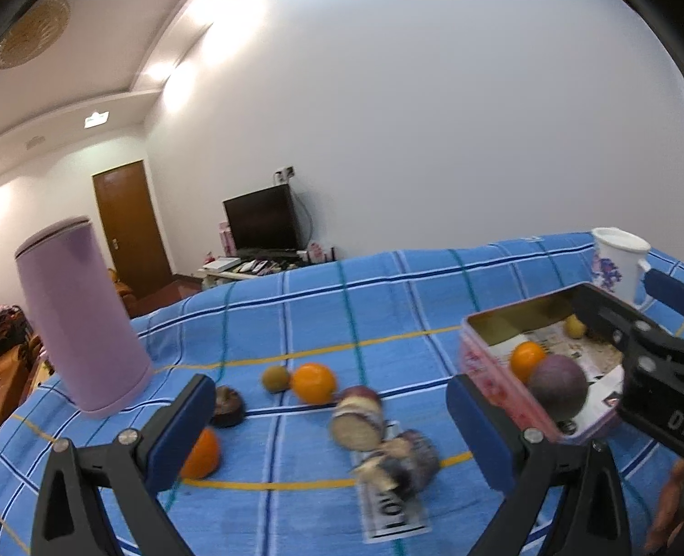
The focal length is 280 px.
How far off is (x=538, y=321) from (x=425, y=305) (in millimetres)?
140

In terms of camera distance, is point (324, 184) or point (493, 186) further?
point (324, 184)

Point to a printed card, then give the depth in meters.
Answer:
(392, 510), 0.121 meters

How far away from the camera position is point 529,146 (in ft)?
2.96

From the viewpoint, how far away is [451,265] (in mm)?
346

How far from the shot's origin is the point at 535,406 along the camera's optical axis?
12.2 centimetres

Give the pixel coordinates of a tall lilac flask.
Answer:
[80,314]

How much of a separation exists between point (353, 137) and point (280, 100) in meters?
0.65

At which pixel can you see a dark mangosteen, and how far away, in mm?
(227, 399), 213 mm

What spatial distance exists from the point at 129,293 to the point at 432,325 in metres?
3.35

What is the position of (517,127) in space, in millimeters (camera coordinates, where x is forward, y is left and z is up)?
(899, -756, 662)

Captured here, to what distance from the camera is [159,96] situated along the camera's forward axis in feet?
8.34

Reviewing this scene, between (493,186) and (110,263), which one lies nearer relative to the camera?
(493,186)

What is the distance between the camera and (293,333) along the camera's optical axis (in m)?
0.32

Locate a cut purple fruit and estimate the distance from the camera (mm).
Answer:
[358, 419], 164 mm

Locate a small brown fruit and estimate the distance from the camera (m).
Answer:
[275, 378], 0.244 m

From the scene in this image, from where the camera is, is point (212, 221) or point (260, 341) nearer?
point (260, 341)

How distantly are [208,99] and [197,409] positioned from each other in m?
2.82

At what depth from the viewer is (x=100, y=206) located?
283.0 cm

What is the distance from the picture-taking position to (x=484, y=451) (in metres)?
0.07

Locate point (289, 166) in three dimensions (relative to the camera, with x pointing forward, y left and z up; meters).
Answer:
(1.748, 0.342, 0.751)

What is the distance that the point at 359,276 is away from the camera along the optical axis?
1.164 ft

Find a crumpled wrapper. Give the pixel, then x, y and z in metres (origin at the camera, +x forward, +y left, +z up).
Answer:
(401,460), at (0.126, -0.034, -0.099)
